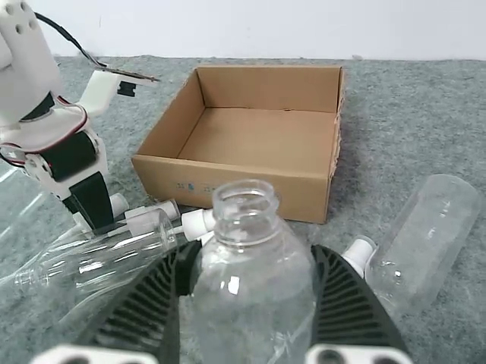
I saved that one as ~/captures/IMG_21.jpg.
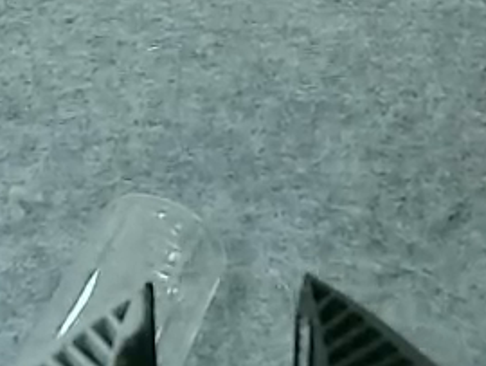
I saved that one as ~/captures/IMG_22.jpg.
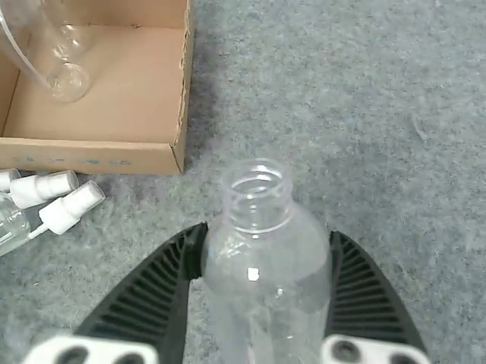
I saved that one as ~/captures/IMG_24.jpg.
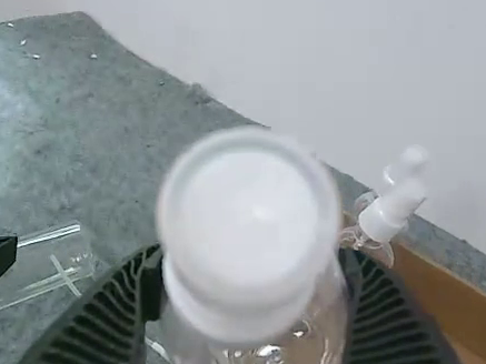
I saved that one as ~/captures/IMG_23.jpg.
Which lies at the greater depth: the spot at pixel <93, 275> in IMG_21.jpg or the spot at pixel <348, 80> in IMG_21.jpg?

the spot at pixel <348, 80> in IMG_21.jpg

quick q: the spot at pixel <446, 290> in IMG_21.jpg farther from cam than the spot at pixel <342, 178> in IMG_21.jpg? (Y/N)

N

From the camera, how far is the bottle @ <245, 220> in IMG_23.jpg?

10.0 cm

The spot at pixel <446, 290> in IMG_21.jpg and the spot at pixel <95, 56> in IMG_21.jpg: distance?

56.0 cm

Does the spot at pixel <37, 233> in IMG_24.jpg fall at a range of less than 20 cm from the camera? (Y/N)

N

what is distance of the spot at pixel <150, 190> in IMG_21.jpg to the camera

29.3 cm

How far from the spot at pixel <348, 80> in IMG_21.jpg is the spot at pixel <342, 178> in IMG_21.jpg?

16.4 cm

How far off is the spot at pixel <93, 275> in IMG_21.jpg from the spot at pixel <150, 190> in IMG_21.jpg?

7.9 cm

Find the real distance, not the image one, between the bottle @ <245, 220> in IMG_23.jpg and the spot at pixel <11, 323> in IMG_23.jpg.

29.2 cm

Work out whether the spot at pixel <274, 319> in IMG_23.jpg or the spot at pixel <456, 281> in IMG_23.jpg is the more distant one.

the spot at pixel <456, 281> in IMG_23.jpg

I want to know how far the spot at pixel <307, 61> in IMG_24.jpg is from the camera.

33.5 cm

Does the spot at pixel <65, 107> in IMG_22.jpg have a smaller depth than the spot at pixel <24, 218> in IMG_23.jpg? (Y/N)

Y

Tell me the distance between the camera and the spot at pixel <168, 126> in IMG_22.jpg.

32.3 cm

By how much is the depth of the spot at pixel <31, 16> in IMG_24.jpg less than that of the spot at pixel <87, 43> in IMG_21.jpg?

24.1 cm

